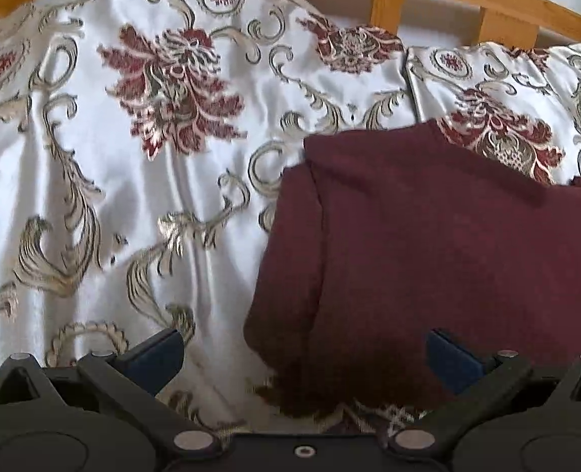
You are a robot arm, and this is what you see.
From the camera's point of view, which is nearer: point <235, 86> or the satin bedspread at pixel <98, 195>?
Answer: satin bedspread at pixel <98, 195>
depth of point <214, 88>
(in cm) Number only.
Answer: 36.4
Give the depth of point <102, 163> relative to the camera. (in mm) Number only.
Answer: 262
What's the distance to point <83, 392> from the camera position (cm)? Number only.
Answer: 8.0
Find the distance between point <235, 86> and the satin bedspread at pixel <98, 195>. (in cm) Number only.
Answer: 20.0
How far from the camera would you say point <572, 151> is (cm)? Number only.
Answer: 35.2
